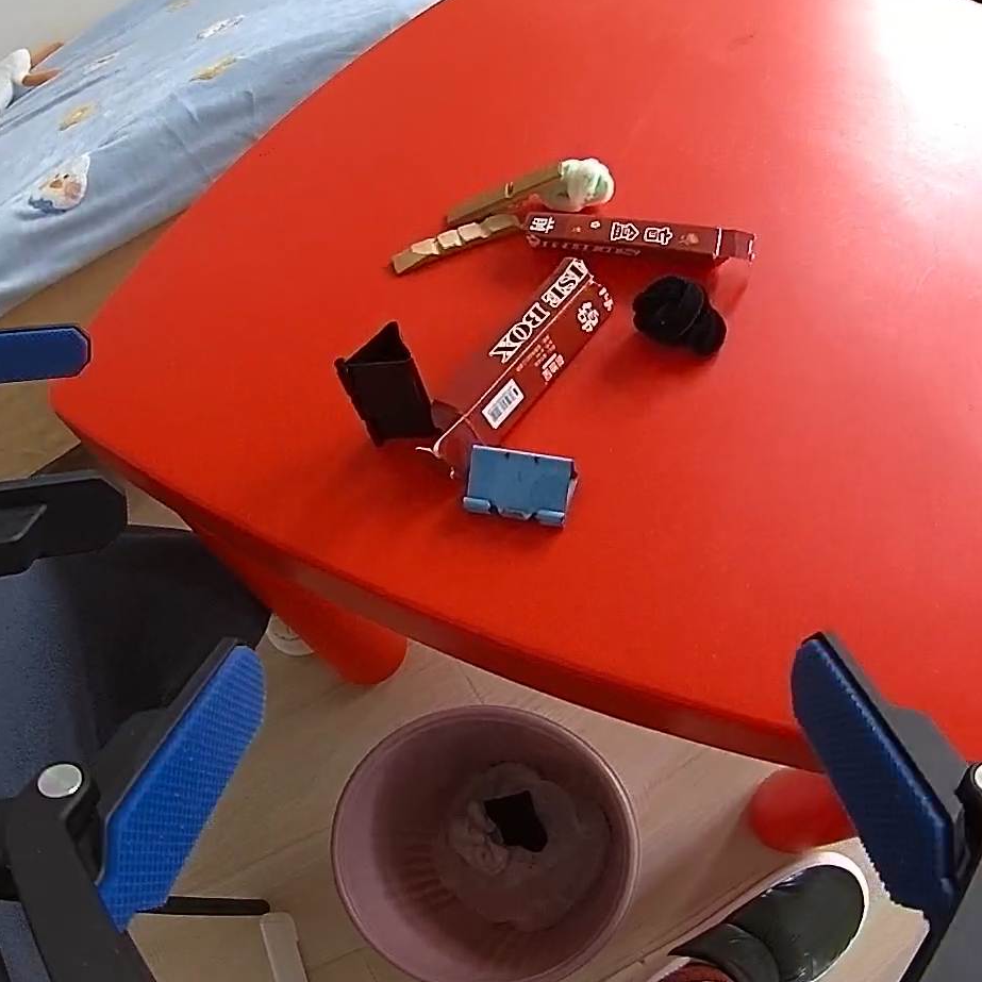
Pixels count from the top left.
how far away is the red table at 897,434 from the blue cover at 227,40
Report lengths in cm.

99.9 centimetres

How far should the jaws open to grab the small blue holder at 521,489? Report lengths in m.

0.020 metres

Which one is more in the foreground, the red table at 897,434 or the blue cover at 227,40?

the red table

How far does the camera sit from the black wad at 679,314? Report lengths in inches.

8.6 inches

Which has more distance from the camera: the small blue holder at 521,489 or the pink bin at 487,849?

the pink bin

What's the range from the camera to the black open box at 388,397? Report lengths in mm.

206 millimetres

